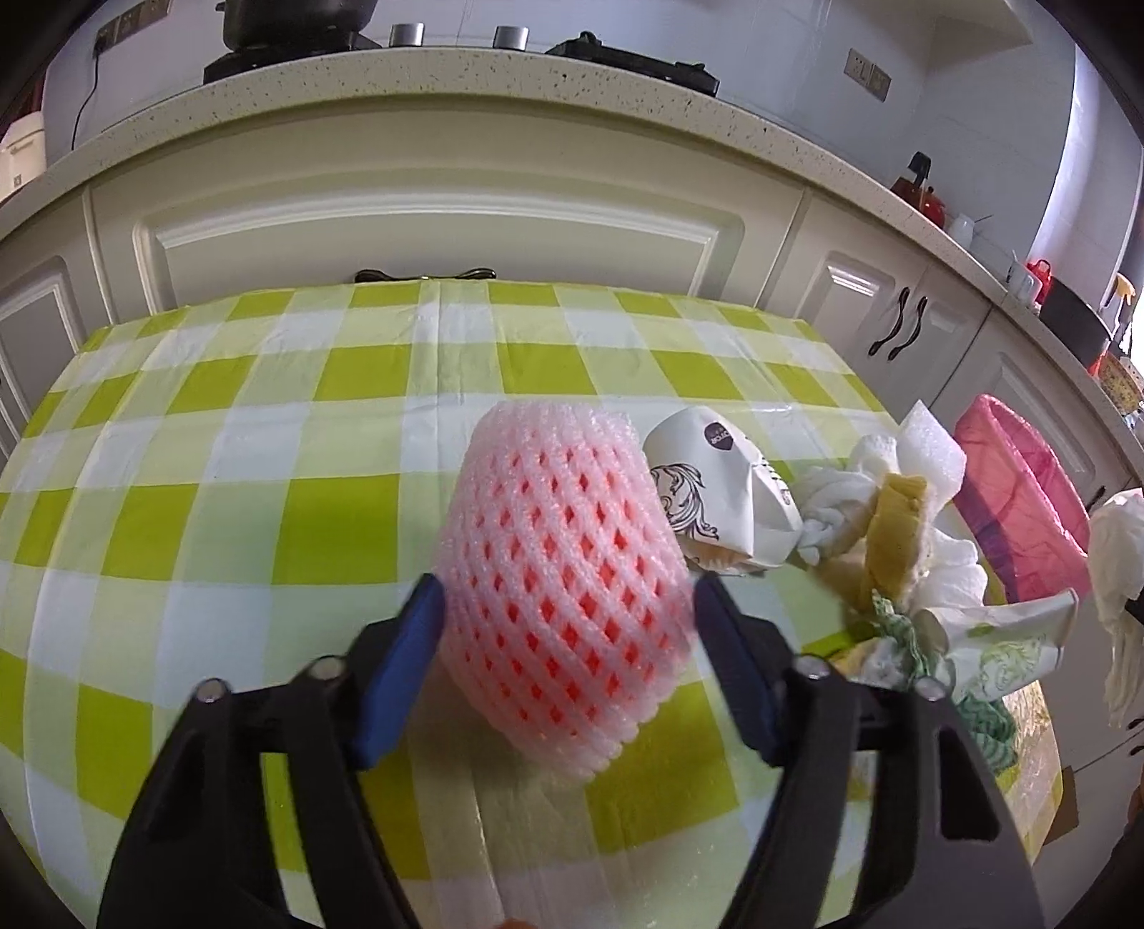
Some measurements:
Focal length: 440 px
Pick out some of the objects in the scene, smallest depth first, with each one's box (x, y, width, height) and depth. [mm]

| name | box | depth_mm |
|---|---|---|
| yellow sponge | [862, 474, 65, 131] | 155 |
| crumpled white paper cup | [644, 407, 158, 165] | 166 |

